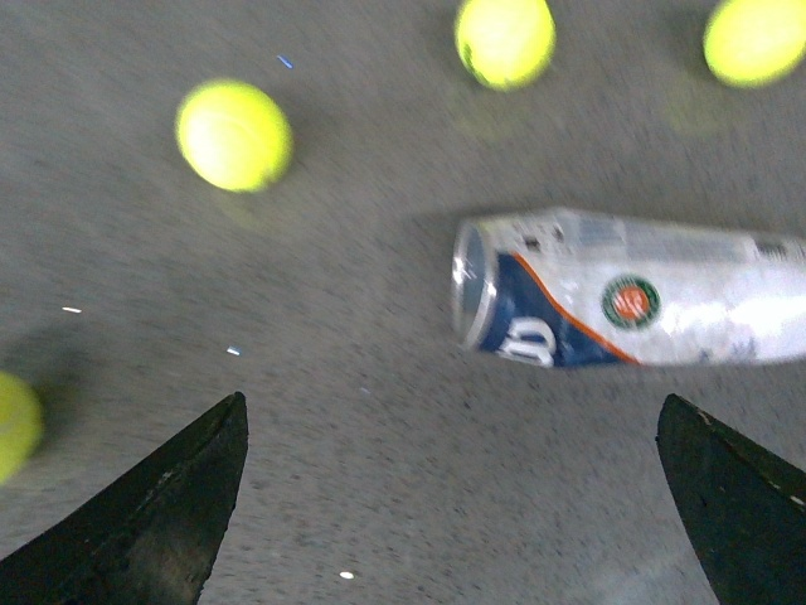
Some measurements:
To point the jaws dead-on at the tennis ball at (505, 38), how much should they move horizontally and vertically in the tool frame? right by 5.6cm and up by 6.0cm
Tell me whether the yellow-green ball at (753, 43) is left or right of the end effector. right
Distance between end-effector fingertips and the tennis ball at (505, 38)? 28.7cm
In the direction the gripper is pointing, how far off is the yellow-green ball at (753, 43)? 27.8cm
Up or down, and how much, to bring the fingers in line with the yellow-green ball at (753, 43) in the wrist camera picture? up by 5.8cm
